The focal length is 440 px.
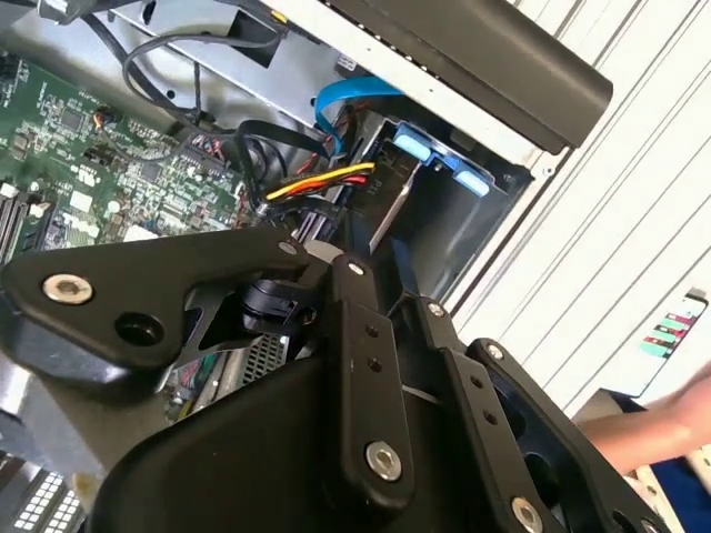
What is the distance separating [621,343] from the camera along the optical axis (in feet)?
1.445

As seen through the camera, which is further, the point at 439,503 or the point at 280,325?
the point at 280,325

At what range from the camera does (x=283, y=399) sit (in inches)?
2.95

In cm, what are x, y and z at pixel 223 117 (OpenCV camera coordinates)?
(-9.3, -10.6, 31.2)

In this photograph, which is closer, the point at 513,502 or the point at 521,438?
the point at 513,502

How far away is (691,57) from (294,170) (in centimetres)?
31.7

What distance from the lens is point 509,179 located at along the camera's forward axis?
0.201 metres

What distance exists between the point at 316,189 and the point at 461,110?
6.9 cm

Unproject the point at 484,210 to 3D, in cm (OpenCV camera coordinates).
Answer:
(6.6, -2.8, 22.3)

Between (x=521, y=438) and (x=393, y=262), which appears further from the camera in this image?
(x=393, y=262)

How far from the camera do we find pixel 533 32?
0.558 feet

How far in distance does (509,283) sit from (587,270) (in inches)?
2.90

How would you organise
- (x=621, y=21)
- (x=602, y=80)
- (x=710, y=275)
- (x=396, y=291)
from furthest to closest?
(x=710, y=275) > (x=621, y=21) > (x=602, y=80) > (x=396, y=291)

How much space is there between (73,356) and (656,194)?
0.441 meters

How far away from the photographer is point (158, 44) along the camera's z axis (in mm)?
213

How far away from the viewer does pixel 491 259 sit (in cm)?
20.4

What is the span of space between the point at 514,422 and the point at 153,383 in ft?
0.256

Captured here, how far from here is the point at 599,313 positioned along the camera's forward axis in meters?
0.422

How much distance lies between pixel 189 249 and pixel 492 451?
71 millimetres

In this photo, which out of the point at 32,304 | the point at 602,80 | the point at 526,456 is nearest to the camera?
the point at 32,304

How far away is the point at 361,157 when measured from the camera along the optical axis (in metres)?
0.196

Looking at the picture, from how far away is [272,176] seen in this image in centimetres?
32.7

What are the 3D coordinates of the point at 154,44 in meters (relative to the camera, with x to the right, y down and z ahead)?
(-0.098, -0.108, 0.213)
